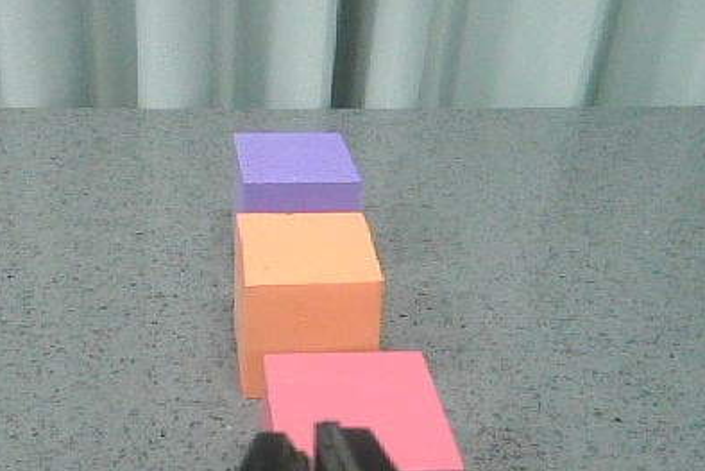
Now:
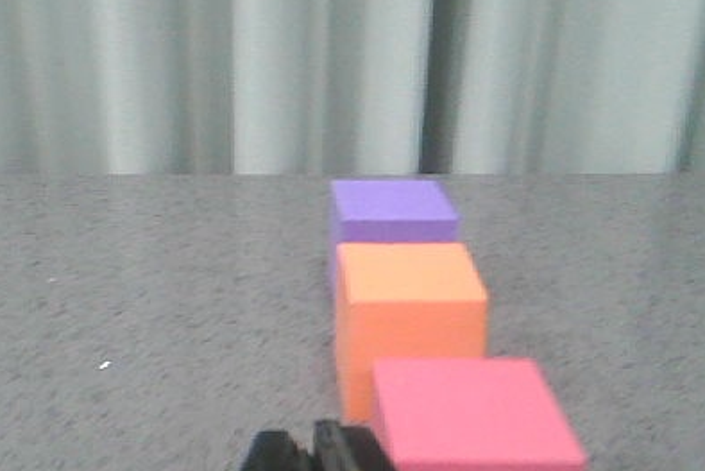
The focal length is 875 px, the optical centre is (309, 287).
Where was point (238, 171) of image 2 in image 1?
[143, 104]
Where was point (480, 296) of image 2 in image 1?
[377, 277]
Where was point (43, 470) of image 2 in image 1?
out of view
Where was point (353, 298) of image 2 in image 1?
[250, 280]
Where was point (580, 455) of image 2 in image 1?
[456, 465]
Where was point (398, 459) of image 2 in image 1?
out of view
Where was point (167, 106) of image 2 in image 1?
[62, 33]
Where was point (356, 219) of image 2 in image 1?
[258, 182]
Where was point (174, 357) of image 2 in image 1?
[68, 328]
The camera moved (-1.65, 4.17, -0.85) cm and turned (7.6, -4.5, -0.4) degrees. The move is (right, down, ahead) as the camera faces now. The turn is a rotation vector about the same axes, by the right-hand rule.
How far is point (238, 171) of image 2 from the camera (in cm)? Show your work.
Same point in image 1: (143, 104)
Lens distortion: small
Corrected for the turn = (143, 104) rotated by (-7.6, 4.5, 0.4) degrees = (217, 223)
Disparity in y = 223 − 171 = 52 px
Pixels from centre = 223 − 287 = -64 px
Depth = (focal length × move down − pixels from centre × move ahead) ÷ disparity = (875 × 4.17 − (-64) × (-0.85)) ÷ 52 = (3648.75 − 54.4) ÷ 52 = 3594.35 ÷ 52 = 69.1 cm
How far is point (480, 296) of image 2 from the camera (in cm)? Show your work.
Same point in image 1: (377, 277)
Lens distortion: small
Corrected for the turn = (377, 277) rotated by (-7.6, 4.5, 0.4) degrees = (447, 395)
Disparity in y = 395 − 296 = 99 px
Pixels from centre = 395 − 287 = 108 px
Depth = (focal length × move down − pixels from centre × move ahead) ÷ disparity = (875 × 4.17 − 108 × (-0.85)) ÷ 99 = (3648.75 − (-91.8)) ÷ 99 = 3740.55 ÷ 99 = 37.8 cm
